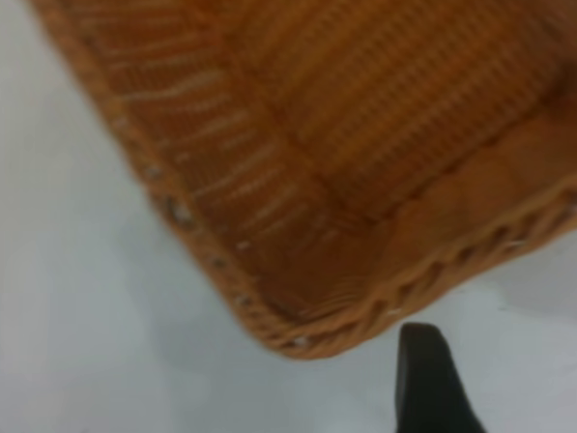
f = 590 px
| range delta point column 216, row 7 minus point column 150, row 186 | 66 mm |
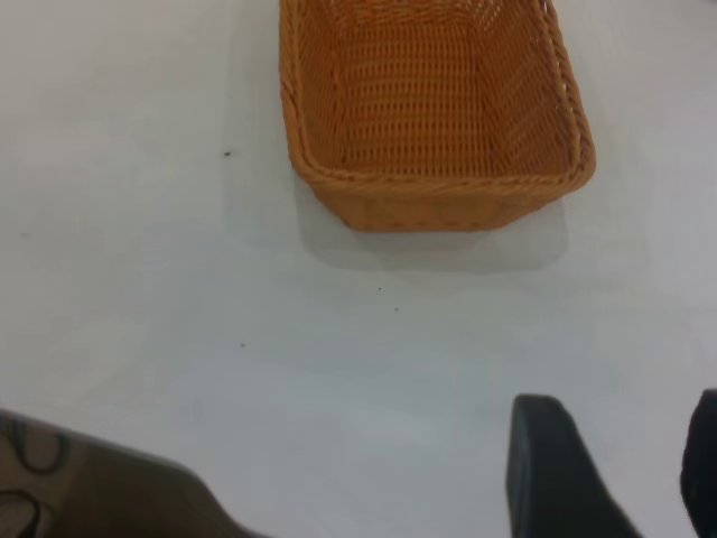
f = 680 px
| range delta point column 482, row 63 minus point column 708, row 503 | 462 mm |
